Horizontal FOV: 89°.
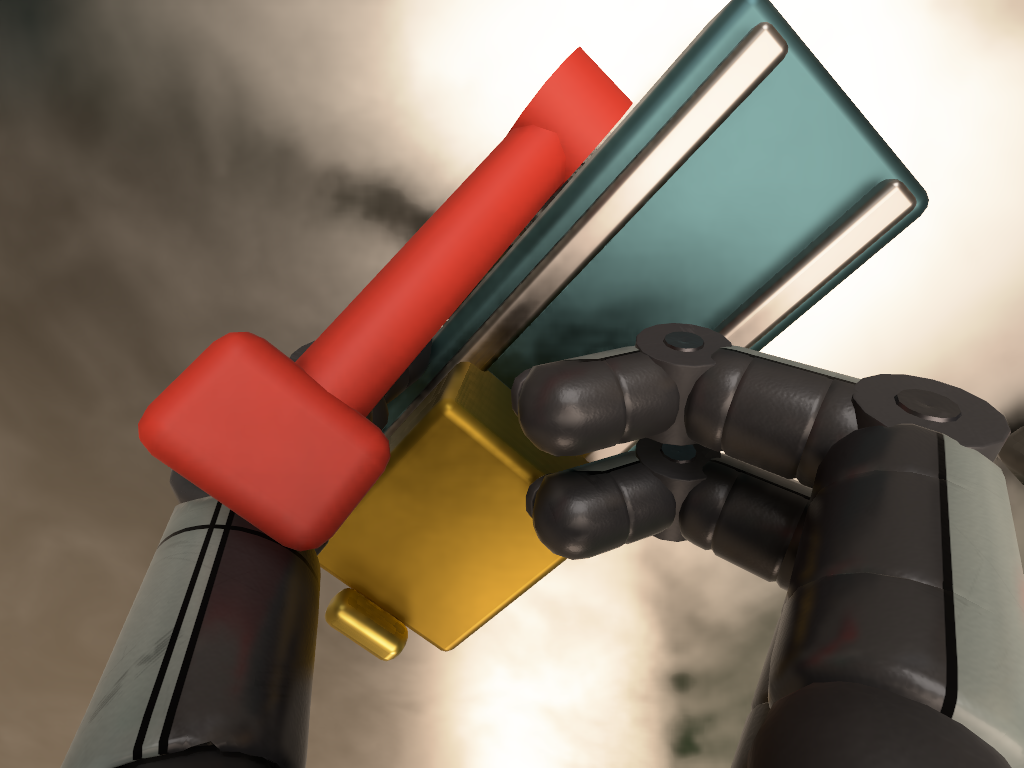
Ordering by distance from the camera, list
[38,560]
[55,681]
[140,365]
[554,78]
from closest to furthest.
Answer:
[554,78] < [140,365] < [38,560] < [55,681]

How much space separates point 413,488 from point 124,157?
0.404 feet

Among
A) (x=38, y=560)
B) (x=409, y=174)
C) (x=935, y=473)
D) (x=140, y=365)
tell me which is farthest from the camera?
(x=38, y=560)

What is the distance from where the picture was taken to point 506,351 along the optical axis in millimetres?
127

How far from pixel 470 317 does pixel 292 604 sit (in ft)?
0.251

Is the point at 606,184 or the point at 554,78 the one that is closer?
the point at 554,78

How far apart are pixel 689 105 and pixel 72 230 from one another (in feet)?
0.555

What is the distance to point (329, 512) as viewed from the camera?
0.062m

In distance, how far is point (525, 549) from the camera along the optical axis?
112 millimetres

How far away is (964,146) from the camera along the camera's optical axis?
0.124 metres

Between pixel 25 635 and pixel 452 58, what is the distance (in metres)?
0.283

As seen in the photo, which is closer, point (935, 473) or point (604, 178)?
point (935, 473)

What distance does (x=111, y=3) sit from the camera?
12.7 centimetres

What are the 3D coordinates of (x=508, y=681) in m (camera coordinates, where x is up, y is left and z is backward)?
(-0.119, 0.001, -0.207)

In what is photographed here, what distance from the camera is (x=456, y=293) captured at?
0.075 m

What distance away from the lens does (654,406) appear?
0.083 m

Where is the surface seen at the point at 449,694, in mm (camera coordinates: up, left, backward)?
(-127, 26, -213)

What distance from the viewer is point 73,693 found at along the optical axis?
0.232m

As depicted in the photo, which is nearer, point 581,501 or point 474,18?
point 581,501

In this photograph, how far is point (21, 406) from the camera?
175mm

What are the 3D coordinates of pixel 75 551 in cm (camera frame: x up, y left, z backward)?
(-6.4, 16.7, -19.9)

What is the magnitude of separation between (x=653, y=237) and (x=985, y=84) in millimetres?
86

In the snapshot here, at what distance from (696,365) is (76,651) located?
11.08 inches
